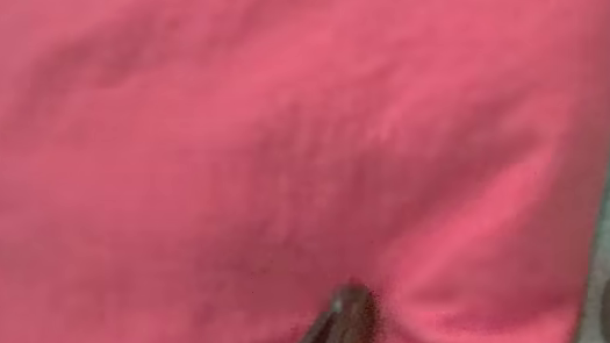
Q: Which one's nearer, the garment at pixel (199, 141) or the surface at (518, 201)? Tell me briefly.
A: Should be the surface at (518, 201).
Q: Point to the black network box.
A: I can't see the black network box here.
Q: Find the depth of the surface at (354, 159). A rough figure will do. Tell me briefly.
A: The camera is 0.10m from the surface at (354, 159).
